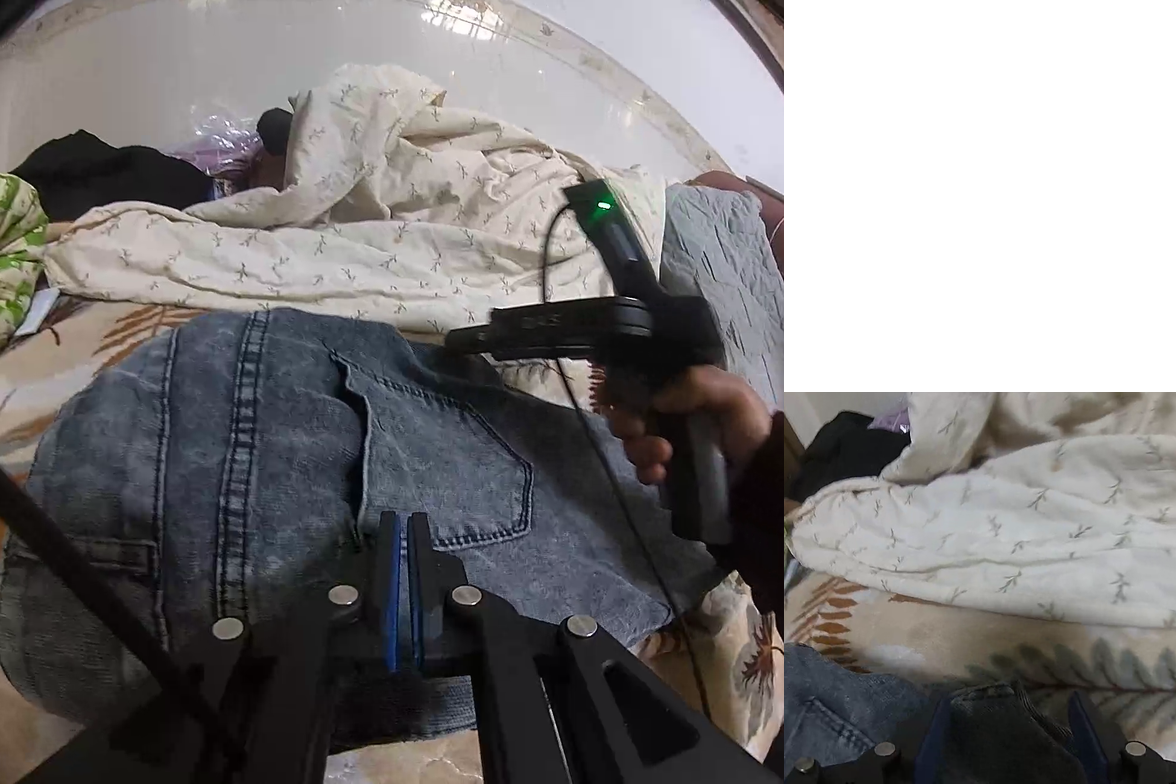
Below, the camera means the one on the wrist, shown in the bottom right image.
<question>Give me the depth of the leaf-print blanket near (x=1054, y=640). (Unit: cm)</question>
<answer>15.1 centimetres</answer>
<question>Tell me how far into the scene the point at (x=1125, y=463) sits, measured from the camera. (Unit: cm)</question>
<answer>17.6 centimetres</answer>
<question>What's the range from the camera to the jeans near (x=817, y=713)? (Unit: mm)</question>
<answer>123 millimetres</answer>
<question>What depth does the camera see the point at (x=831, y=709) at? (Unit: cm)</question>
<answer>12.4 centimetres</answer>
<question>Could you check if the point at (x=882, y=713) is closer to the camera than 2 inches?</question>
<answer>Nope</answer>
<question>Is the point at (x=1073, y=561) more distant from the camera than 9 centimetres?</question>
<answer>Yep</answer>
